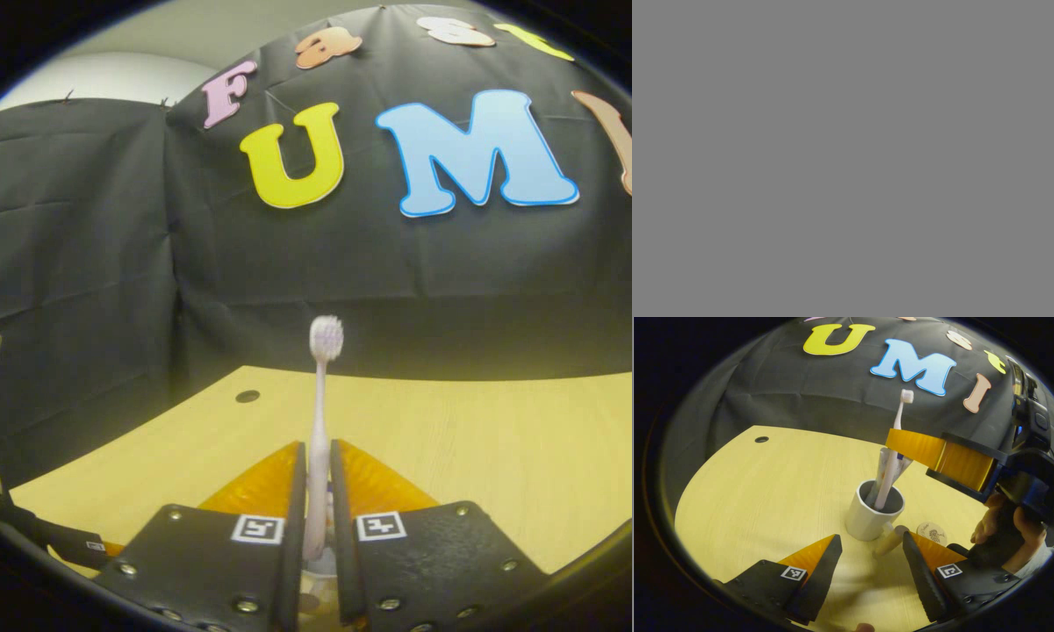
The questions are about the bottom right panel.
From this vantage point, how far off is the round coaster near [932, 533]? A rough figure will do.
=> Measured from the camera, the round coaster near [932, 533] is 276 mm away.
Let me know the depth of the spot at pixel [816, 479]. A rough figure will do.
=> The depth of the spot at pixel [816, 479] is 366 mm.
Which one's nearer, the pale wooden desktop near [766, 492] or the wooden handle near [890, 541]?
=> When the pale wooden desktop near [766, 492] and the wooden handle near [890, 541] are compared by distance to the camera, the closer is the wooden handle.
From this vantage point, how far off is the white cup near [870, 516]? A rough figure will do.
=> From the viewpoint of this photo, the white cup near [870, 516] is 191 mm away.
how far away is the spot at pixel [870, 558] from the camera in this shot
A rough figure will do.
=> The spot at pixel [870, 558] has a depth from the camera of 214 mm.
